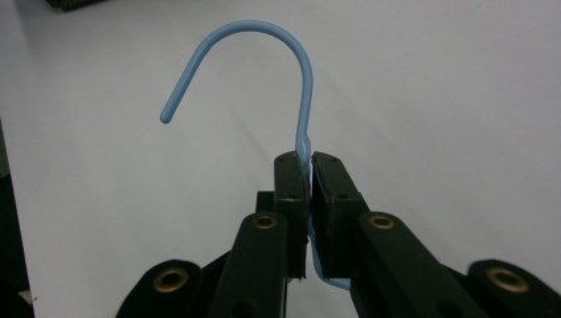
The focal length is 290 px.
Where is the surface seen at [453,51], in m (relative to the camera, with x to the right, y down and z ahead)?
(0.133, -0.083, 0.219)

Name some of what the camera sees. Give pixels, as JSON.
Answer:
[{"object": "hook", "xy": [291, 40]}]

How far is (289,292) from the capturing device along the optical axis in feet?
0.468

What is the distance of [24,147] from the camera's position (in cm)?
18.7

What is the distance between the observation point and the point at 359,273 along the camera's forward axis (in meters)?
0.073

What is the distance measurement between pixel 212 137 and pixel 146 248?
76 millimetres

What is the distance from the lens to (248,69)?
214mm

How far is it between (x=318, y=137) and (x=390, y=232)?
0.122 m

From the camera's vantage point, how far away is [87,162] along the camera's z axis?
0.594ft

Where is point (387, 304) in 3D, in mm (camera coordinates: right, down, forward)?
(21, 28, 55)

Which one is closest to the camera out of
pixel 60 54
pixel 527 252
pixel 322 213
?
pixel 322 213

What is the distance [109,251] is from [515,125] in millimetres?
258

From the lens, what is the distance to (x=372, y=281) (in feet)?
0.212

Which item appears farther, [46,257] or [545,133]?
[545,133]

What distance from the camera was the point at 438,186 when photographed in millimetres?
167

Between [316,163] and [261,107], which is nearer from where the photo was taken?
[316,163]

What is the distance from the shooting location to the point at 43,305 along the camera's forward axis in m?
0.143

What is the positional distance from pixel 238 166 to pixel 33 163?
13.2cm
